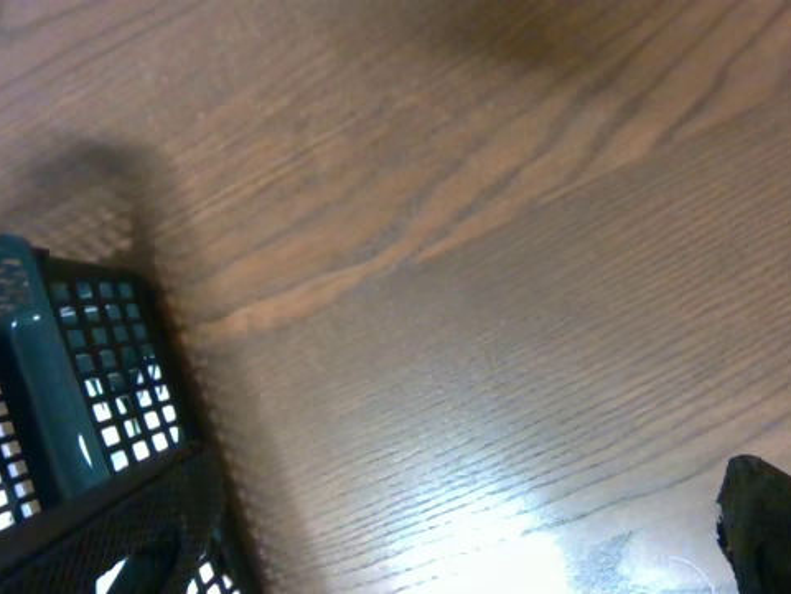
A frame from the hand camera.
The TCP must translate sideways to align with the dark perforated basket seen at (60, 307), by 19 centimeters to the left.
The approach depth from the fingertips to the dark perforated basket seen at (60, 307) is about 15 centimeters.
